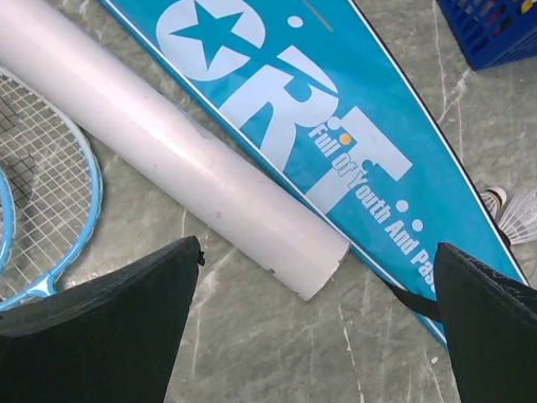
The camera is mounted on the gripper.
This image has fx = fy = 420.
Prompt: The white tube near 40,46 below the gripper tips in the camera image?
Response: No

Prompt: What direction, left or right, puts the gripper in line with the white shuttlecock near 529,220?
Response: Right

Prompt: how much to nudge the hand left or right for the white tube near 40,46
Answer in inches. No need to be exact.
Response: 9 inches to the left

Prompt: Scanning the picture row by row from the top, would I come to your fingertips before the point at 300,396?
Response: Yes

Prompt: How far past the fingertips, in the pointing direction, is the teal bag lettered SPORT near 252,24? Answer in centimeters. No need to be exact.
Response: Around 32 centimeters

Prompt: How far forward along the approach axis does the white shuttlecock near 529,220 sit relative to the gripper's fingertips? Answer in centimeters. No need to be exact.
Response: Around 21 centimeters

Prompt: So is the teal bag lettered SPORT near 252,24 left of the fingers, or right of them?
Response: Left

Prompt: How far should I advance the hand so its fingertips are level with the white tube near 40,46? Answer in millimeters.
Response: Around 210 millimeters

